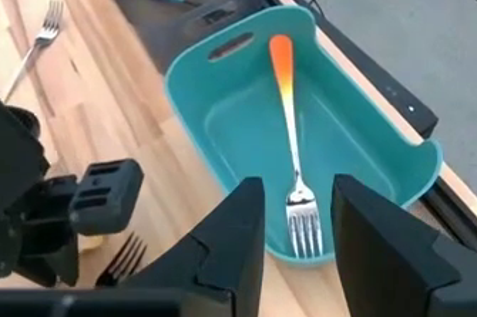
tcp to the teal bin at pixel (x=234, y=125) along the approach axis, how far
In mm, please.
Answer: About 308mm.
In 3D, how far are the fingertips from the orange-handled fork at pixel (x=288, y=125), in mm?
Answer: Looks like 296mm.
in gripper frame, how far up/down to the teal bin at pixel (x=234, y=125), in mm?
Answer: You'd move 110mm down.
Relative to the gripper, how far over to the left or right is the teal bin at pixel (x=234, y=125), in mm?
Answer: Should be 34mm left.
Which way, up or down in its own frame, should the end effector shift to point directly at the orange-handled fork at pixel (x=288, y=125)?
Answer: Move the gripper down.
